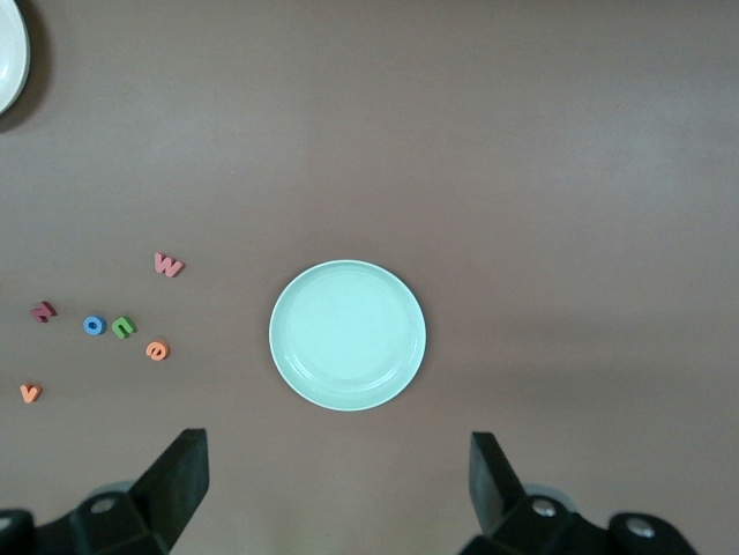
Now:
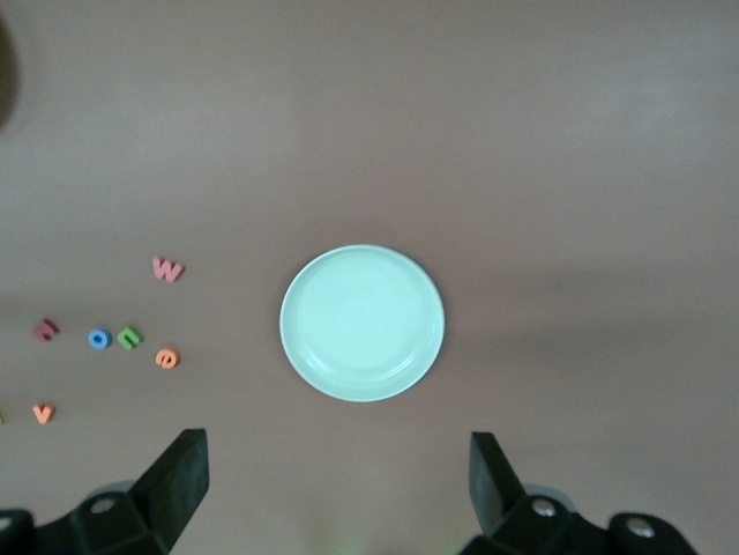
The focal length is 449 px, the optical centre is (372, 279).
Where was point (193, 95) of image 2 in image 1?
[211, 105]
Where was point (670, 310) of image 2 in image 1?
[642, 351]
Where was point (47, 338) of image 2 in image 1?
[44, 319]
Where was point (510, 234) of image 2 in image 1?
[496, 264]
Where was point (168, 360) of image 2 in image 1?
[157, 352]
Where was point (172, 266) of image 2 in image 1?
[173, 262]
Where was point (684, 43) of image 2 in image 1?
[669, 104]
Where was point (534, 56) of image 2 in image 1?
[531, 101]
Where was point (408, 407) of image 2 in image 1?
[384, 421]
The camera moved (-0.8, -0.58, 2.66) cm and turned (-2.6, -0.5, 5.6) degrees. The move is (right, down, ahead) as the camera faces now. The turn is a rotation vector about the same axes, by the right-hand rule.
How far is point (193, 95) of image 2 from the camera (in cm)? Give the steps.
In image 1: (211, 105)
Lens distortion: small
Corrected for the turn = (211, 105) rotated by (2.6, 0.5, -5.6) degrees = (195, 99)
Shift in y = 99 - 95 = 4 px, too small to triangulate
Depth by eye ≈ 51.2 cm
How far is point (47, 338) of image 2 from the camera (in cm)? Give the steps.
In image 1: (44, 319)
Lens distortion: small
Corrected for the turn = (44, 319) rotated by (2.6, 0.5, -5.6) degrees = (56, 330)
Shift in x = 56 - 47 = 9 px, too small to triangulate
Depth by eye ≈ 57.5 cm
